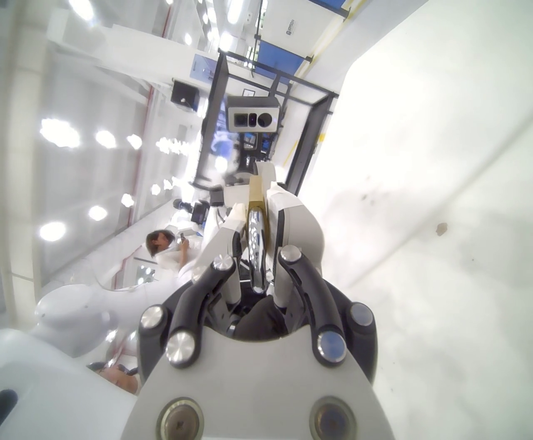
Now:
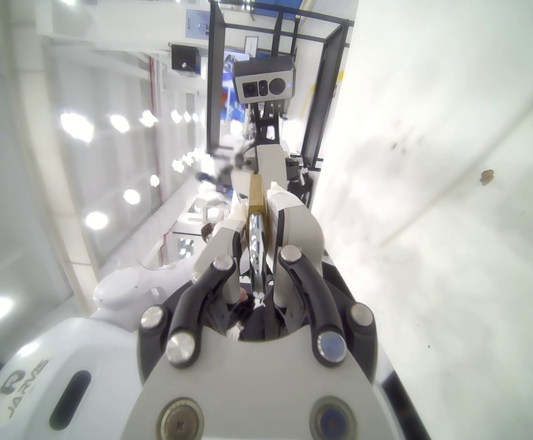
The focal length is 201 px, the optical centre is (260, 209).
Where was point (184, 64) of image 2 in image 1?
[183, 99]
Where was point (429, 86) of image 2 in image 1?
[396, 151]
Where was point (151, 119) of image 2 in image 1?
[139, 142]
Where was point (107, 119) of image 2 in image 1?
[94, 133]
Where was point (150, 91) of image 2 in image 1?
[144, 115]
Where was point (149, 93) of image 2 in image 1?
[142, 117]
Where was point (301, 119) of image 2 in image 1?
[284, 167]
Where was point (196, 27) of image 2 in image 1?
[200, 70]
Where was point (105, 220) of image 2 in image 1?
[63, 232]
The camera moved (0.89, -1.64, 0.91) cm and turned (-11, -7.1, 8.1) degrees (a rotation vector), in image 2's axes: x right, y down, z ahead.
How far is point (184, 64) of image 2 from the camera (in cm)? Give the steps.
Same point in image 1: (183, 99)
Lens distortion: small
Without the rotation = (183, 99) rotated by (11, 7.1, -8.1) degrees = (184, 61)
Shift in y = 61 - 64 = -3 px, too small to triangulate
Depth by eye ≈ 374.6 cm
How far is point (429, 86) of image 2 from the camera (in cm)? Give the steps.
Same point in image 1: (396, 151)
Lens distortion: too large to triangulate
Depth by eye ≈ 22.9 cm
